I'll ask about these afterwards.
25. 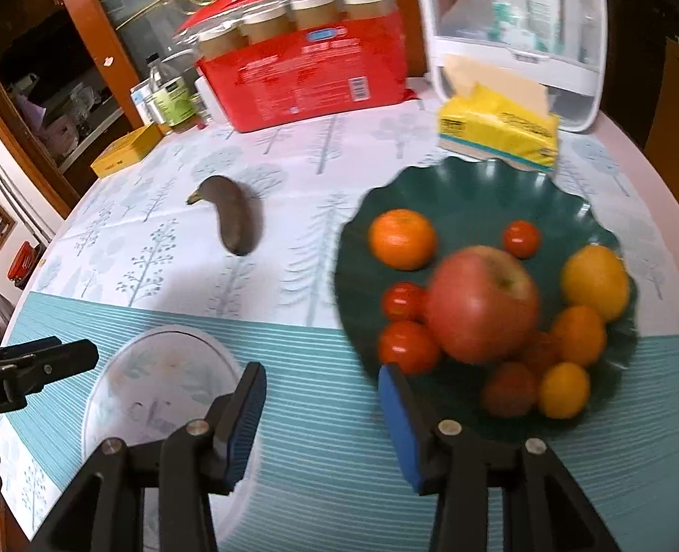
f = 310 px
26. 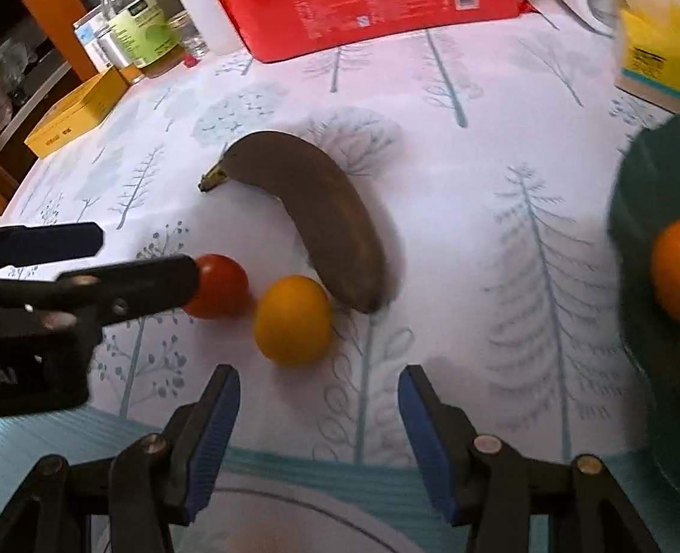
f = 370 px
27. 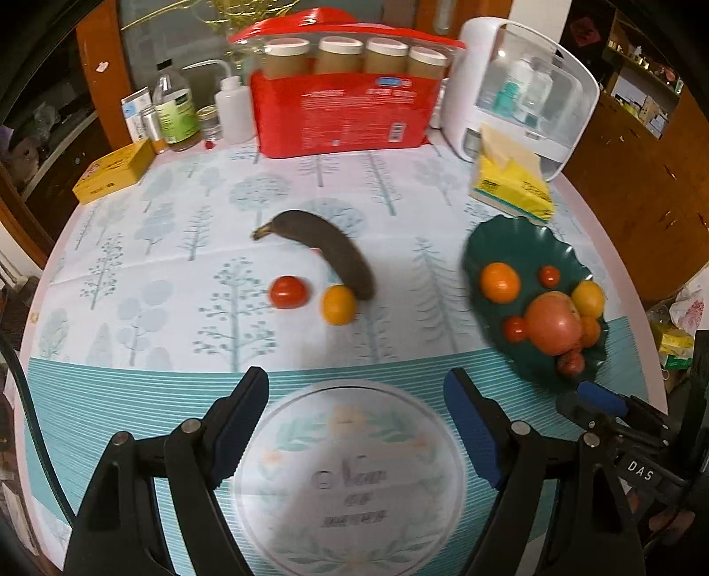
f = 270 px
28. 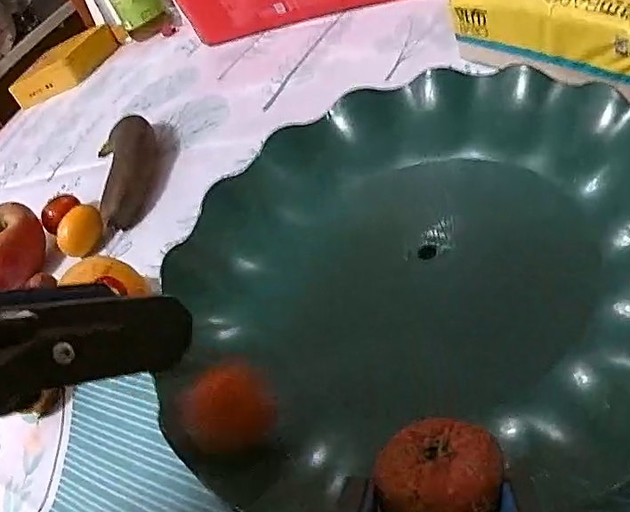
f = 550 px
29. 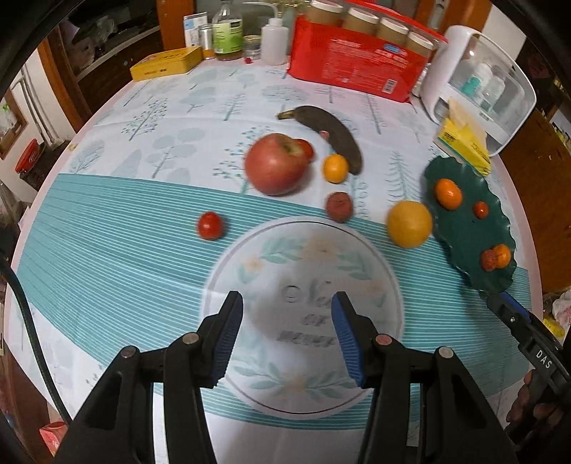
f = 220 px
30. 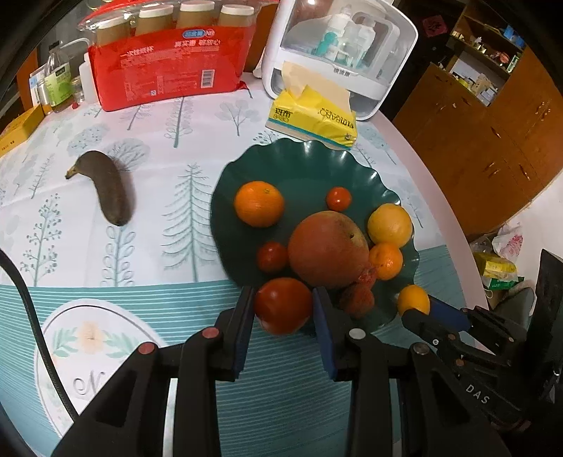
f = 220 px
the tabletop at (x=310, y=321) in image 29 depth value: 19.0 cm.
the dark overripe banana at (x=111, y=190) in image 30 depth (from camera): 16.4 cm.
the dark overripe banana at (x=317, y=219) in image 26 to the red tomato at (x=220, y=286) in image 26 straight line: 5.2 cm.
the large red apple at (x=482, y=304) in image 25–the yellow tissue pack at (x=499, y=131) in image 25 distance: 21.2 cm.
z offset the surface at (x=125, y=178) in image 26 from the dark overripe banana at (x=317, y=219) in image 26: 12.1 cm.
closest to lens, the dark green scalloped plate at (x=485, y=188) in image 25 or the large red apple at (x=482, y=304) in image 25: The large red apple.
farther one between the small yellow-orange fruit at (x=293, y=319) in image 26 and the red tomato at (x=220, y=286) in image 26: The red tomato.
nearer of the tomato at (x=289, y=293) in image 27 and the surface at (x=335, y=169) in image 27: The tomato at (x=289, y=293) in image 27.
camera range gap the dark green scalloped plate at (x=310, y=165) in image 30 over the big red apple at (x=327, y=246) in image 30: 10.8 cm.
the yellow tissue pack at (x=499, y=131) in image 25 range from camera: 24.6 cm.
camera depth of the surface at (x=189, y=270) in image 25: 27.3 cm.
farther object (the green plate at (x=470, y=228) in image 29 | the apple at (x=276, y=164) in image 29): The green plate.
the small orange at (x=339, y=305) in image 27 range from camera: 23.3 cm.
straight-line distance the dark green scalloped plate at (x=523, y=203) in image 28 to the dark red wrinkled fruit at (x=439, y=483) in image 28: 15.1 cm.
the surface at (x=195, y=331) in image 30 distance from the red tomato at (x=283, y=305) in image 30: 9.5 cm.
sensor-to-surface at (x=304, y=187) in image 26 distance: 16.4 cm.
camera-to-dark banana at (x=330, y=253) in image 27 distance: 26.1 cm.
